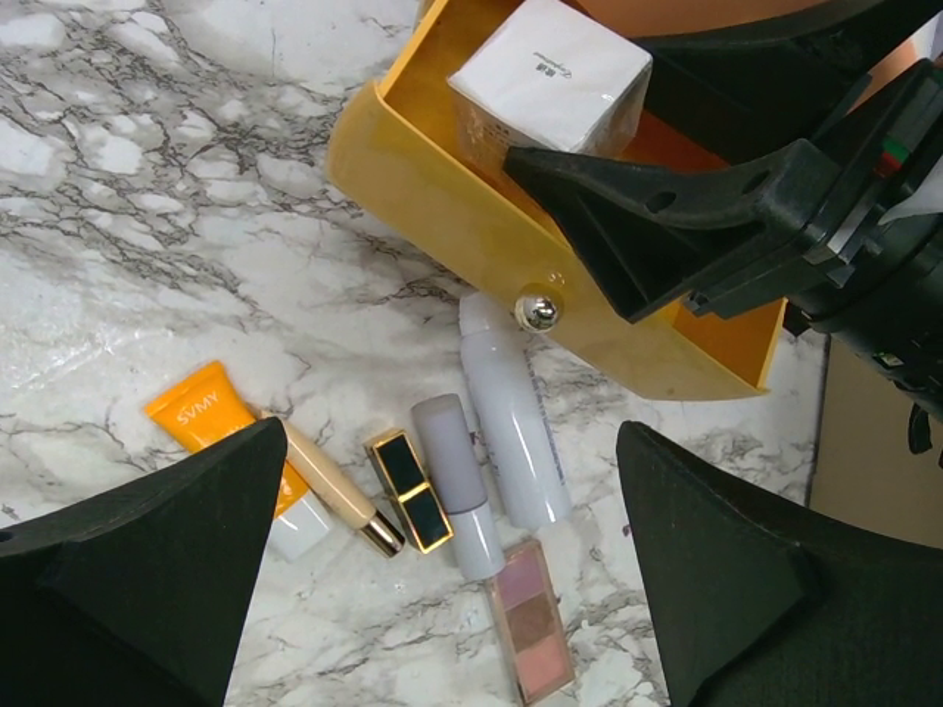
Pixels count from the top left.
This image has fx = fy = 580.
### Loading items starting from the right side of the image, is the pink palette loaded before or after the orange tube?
Before

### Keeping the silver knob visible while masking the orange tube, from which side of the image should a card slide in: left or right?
Left

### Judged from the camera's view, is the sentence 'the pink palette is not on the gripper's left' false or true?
True

